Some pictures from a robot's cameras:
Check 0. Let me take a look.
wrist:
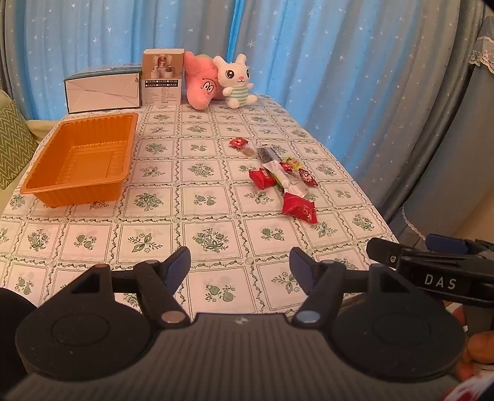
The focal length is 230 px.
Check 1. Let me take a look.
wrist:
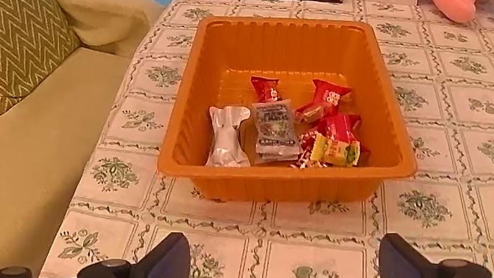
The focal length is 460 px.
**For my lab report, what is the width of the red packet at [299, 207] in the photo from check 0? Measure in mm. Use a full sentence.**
The width of the red packet at [299, 207] in the photo from check 0 is 36 millimetres.

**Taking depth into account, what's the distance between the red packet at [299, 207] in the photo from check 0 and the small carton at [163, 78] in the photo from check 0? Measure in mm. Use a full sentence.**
Measured in 3D, the distance from the red packet at [299, 207] in the photo from check 0 to the small carton at [163, 78] in the photo from check 0 is 592 millimetres.

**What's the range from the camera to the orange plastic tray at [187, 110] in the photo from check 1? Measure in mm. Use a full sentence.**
Along the camera's viewing axis, the orange plastic tray at [187, 110] in the photo from check 1 is 432 millimetres out.

